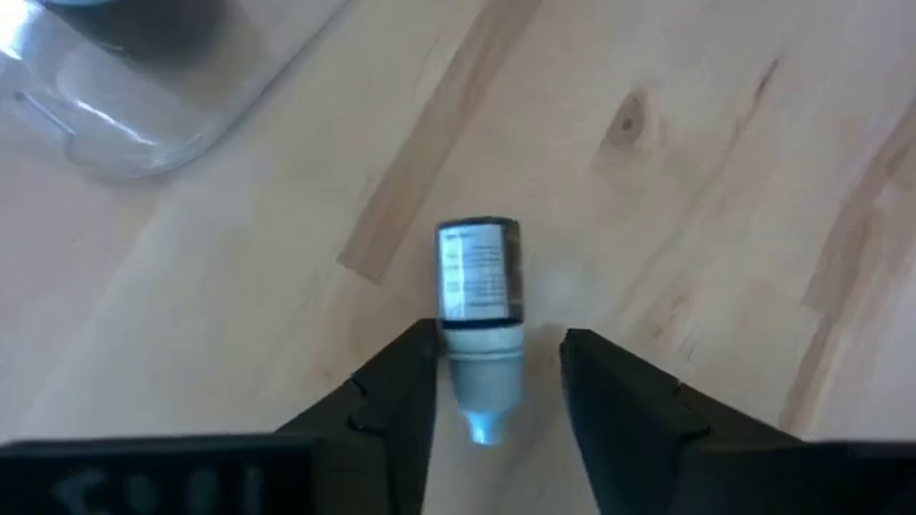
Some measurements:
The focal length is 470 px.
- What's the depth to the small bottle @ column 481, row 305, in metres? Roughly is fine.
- 0.10 metres
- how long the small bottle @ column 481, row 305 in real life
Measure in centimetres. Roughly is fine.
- 5 centimetres
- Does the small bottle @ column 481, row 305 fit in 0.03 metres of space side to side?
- yes
